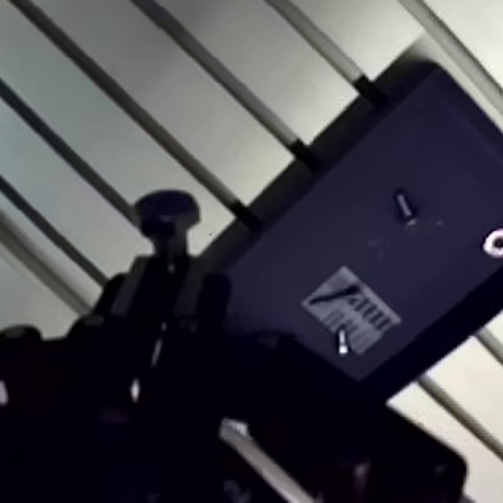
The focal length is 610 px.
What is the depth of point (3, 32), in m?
0.325
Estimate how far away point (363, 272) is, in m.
0.350
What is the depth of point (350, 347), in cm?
36.9
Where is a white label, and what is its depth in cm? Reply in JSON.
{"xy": [346, 304], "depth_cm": 35.8}
